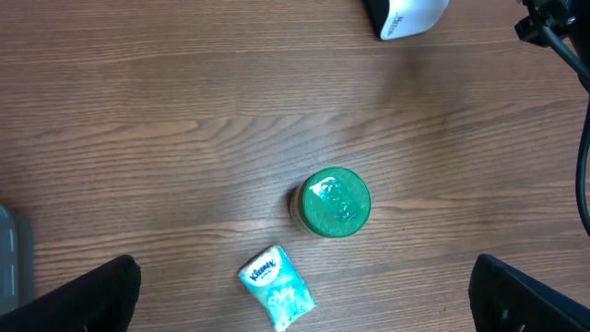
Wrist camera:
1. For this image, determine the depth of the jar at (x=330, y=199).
It's 27.1 centimeters away.
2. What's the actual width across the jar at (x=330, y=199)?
About 6.8 centimeters, judging by the image.
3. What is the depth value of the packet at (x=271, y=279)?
That's 30.1 centimeters.
